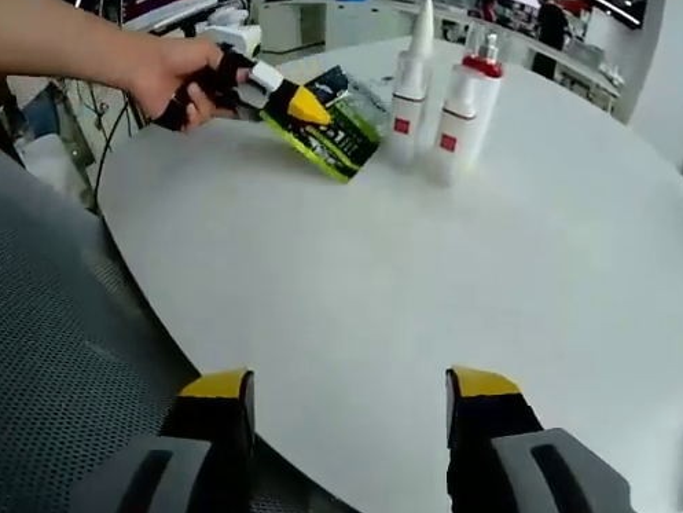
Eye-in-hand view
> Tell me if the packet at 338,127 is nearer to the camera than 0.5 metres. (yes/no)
Yes.
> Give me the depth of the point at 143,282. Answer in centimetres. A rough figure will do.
About 20 centimetres.
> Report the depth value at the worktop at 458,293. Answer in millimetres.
Its depth is about 200 millimetres.
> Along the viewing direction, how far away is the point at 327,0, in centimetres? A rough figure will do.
204 centimetres, roughly.
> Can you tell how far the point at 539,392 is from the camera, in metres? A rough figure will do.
0.15 metres from the camera.
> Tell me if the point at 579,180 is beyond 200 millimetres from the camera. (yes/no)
Yes.
